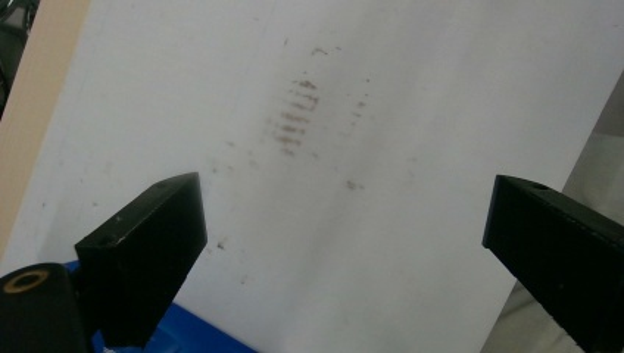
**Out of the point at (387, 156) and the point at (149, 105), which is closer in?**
That would be the point at (387, 156).

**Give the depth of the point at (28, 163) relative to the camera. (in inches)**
Looks like 14.5 in.

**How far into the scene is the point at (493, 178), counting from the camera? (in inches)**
About 10.8 in from the camera.

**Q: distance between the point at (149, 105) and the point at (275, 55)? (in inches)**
About 5.7 in, straight-line.

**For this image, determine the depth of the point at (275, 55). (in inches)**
Its depth is about 12.1 in.

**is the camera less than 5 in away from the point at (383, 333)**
no

